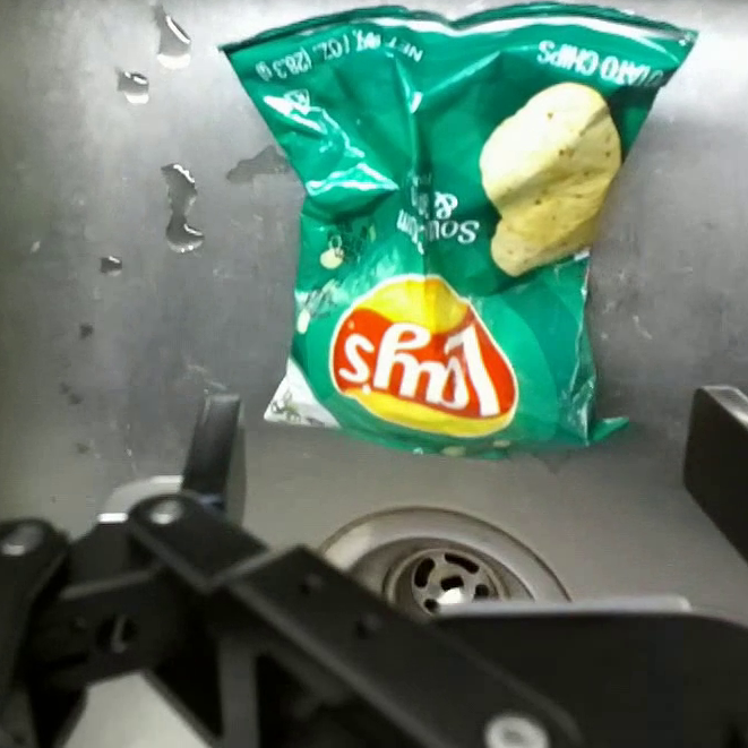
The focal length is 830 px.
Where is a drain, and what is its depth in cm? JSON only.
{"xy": [445, 567], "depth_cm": 31.9}
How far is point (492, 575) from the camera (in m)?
0.314
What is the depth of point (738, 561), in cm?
28.4
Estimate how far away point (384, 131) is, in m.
0.228
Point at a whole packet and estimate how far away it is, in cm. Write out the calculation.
Position in the image: (417, 239)
Edge pixels: (458, 18), (468, 454)
Apparent span = sqrt((468 - 458)**2 + (454 - 18)**2) = 436 px
True span ~ 12.9 cm
Depth = focal length * true span / apparent span = 830 * 12.9 / 436 = 24.6 cm
